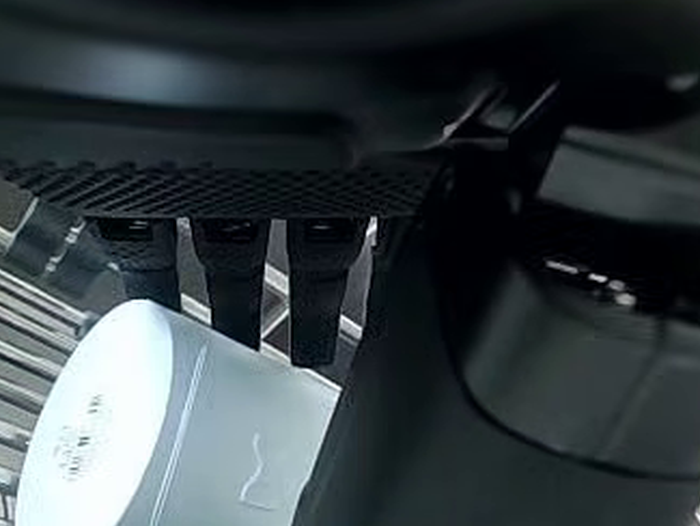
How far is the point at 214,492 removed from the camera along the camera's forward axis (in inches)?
4.69

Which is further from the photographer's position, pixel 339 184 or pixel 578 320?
pixel 339 184

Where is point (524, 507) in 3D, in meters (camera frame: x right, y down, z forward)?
(0.016, 0.022, 0.059)

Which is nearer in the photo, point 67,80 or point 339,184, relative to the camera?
point 67,80

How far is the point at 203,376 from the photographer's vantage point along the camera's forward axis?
5.08 inches

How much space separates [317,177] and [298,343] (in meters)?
0.091

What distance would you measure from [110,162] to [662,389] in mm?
52

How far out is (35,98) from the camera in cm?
5.2

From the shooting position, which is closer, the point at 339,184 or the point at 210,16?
the point at 210,16

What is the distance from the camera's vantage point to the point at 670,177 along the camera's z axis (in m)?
0.057

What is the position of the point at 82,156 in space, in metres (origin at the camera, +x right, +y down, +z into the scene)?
(-0.025, -0.010, 0.060)

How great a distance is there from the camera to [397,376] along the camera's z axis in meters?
0.062

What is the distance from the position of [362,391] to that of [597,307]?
0.024 metres

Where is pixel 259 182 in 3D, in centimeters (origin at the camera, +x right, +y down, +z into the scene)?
(-1.0, -0.9, 7.2)

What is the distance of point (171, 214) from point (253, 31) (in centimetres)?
4.9

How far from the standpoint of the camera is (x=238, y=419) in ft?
0.421

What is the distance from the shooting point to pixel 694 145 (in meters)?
0.055

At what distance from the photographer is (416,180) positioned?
0.074 m

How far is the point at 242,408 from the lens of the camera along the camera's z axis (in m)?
0.130
